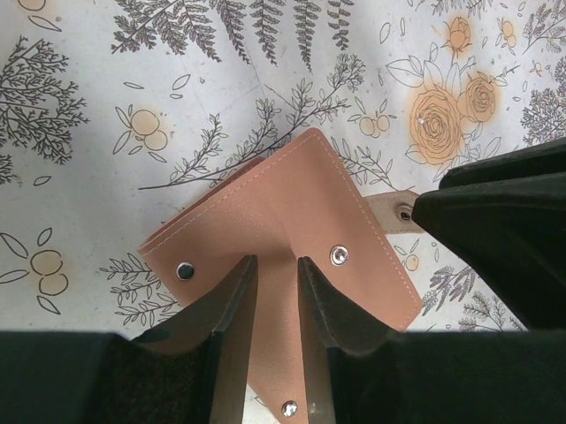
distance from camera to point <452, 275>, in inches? 8.6 in
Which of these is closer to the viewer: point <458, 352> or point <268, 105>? point <458, 352>
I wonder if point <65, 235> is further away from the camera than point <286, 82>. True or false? false
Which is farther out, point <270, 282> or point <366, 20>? point <366, 20>
